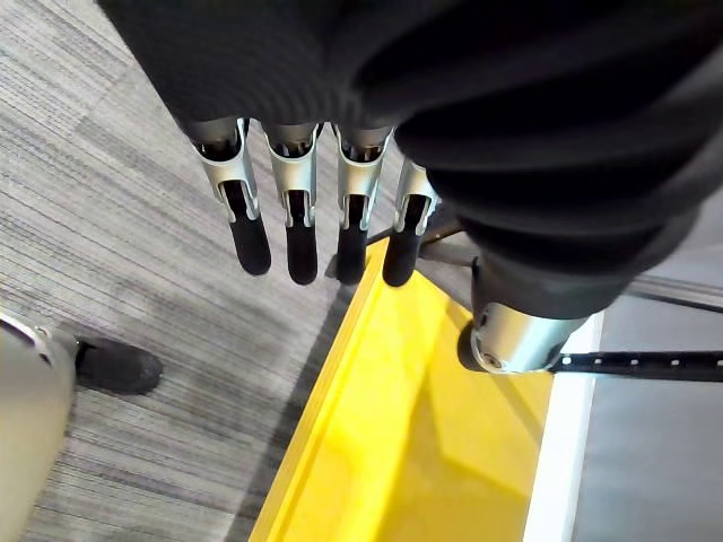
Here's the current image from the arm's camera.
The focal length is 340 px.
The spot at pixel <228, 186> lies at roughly 12.3 centimetres from the camera.
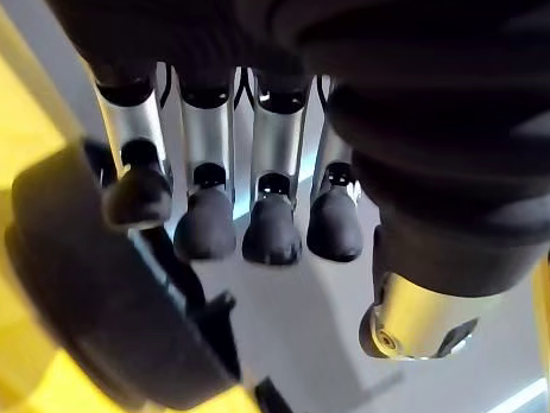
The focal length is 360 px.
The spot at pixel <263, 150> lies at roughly 14.4 centimetres from the camera.
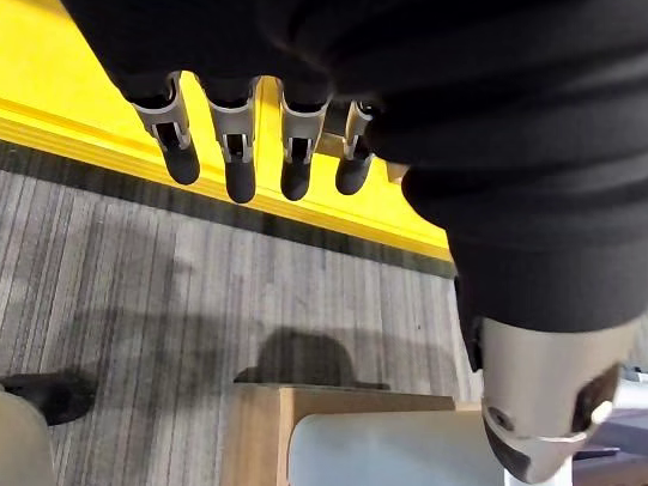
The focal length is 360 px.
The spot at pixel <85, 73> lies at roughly 39.1 centimetres from the camera.
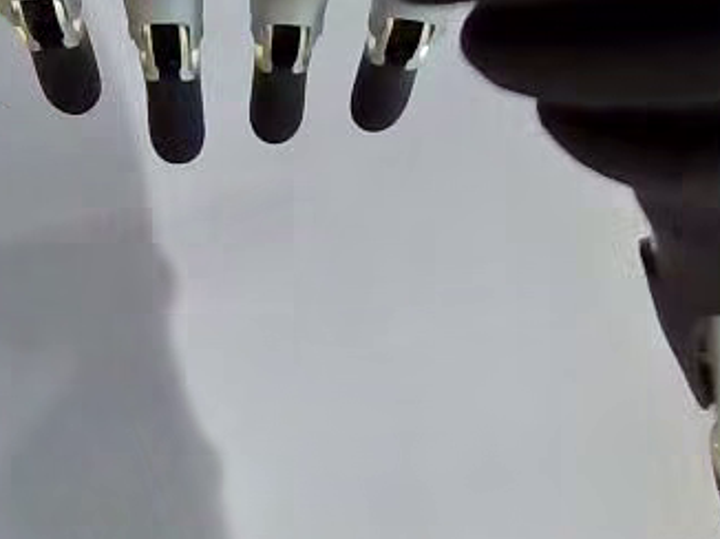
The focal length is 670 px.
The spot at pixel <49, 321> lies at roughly 57.0 centimetres from the camera.
